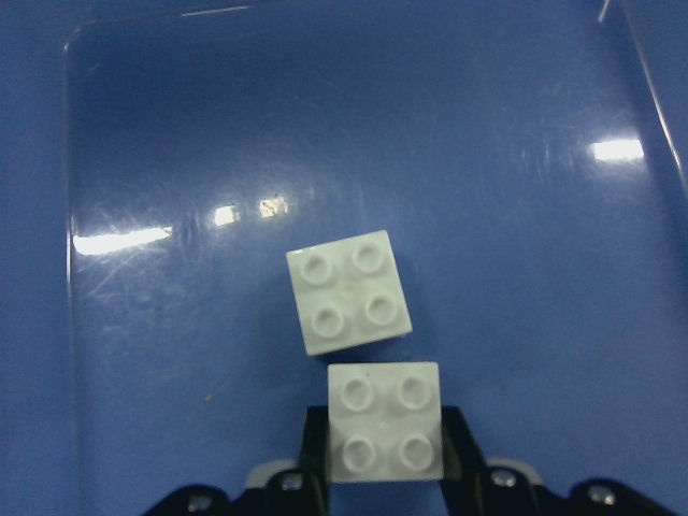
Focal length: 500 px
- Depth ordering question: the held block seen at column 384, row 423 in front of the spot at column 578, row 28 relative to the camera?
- Yes.
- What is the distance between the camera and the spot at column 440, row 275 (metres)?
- Around 0.169 m.
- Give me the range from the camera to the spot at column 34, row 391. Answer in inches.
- Around 5.9 in.
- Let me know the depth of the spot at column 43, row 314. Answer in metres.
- Around 0.159 m.
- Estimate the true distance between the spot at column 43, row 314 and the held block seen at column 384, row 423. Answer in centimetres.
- Around 11.3 cm.
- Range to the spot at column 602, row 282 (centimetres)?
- Around 16.8 cm.
